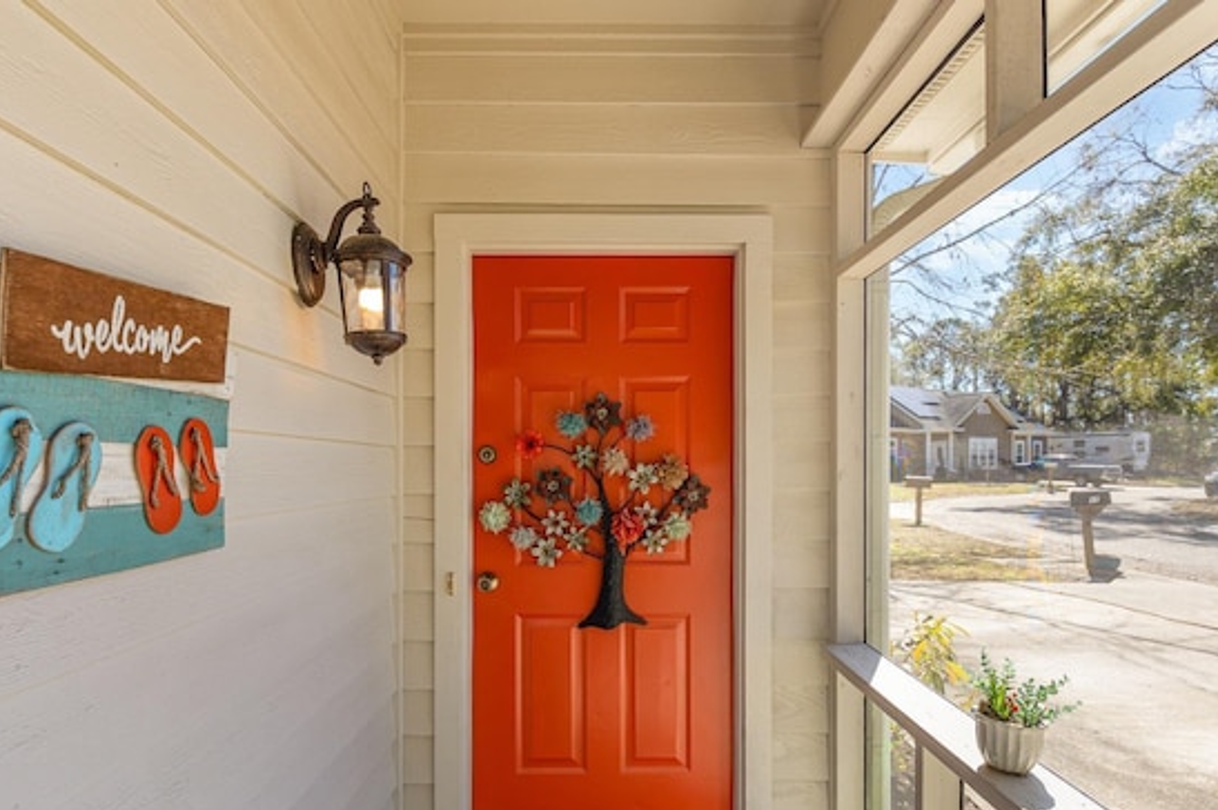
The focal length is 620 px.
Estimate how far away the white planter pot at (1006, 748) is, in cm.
114.0
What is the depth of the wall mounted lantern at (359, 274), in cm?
132.2
